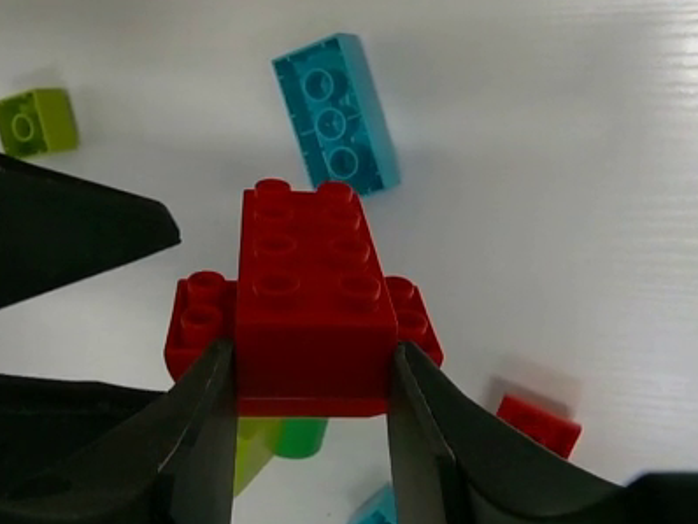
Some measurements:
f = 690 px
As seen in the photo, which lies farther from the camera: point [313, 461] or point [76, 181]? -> Point [313, 461] is the more distant one.
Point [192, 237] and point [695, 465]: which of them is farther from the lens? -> The farther one is point [192, 237].
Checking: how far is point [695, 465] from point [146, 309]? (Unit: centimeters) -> About 26.1 cm, straight-line.
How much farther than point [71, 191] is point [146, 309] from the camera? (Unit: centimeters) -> Point [146, 309] is farther by 18.6 cm.
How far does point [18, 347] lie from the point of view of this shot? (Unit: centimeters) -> Looks like 40.0 cm.
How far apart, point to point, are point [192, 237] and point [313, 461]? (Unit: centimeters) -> Estimated: 12.6 cm.
